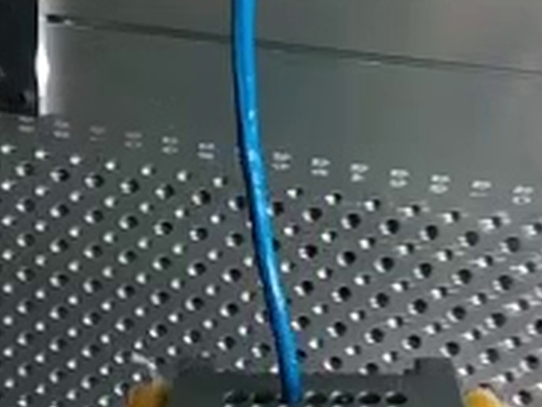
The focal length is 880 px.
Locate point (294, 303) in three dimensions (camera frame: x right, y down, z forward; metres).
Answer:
(0.012, 0.052, 0.462)

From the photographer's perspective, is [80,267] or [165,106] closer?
[165,106]

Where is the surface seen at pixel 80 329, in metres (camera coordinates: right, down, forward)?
(-0.108, 0.071, 0.500)

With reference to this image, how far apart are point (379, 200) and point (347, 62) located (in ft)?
0.224

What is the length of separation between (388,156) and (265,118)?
64 millimetres

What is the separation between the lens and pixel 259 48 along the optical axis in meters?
0.437

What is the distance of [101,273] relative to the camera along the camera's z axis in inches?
19.20

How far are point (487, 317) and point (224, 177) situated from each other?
0.500ft

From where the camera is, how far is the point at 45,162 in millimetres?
480

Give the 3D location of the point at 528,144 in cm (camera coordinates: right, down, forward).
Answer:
(12.1, -2.7, 41.2)

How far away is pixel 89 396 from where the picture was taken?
20.05 inches

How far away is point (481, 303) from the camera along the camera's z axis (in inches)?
17.19

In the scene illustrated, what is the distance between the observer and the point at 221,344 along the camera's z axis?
0.480 m

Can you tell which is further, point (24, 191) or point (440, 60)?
point (24, 191)

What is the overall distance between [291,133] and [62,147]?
0.410 feet

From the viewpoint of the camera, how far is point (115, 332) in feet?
1.622

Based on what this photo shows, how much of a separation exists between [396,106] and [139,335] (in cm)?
19.1

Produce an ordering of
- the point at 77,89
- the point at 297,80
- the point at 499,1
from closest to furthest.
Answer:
the point at 499,1 → the point at 297,80 → the point at 77,89

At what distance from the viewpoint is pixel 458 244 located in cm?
43.2

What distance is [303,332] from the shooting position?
465 mm

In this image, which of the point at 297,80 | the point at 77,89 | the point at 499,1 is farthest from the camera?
the point at 77,89

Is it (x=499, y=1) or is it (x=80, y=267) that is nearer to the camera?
(x=499, y=1)

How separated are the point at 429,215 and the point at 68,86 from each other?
0.643 feet
